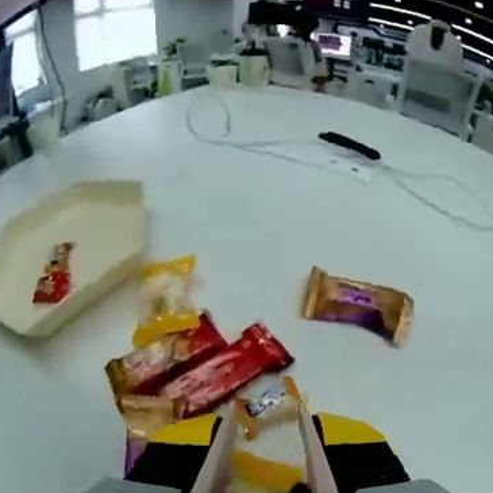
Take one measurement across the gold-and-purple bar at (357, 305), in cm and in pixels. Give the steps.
Physical span: about 3.2 cm
Endpoints: (352, 324), (364, 282)
Span in the image = sqrt((364 - 352)^2 + (324 - 282)^2) = 44 px
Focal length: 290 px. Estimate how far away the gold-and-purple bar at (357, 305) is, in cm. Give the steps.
Depth = focal length * physical span / span in the image = 290 * 3.2 / 44 = 21.1 cm
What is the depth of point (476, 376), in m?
0.171
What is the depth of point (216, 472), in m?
0.065
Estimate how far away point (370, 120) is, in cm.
59.7
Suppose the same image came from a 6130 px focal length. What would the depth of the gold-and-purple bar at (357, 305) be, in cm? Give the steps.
Depth = focal length * physical span / span in the image = 6130 * 3.2 / 44 = 445.8 cm
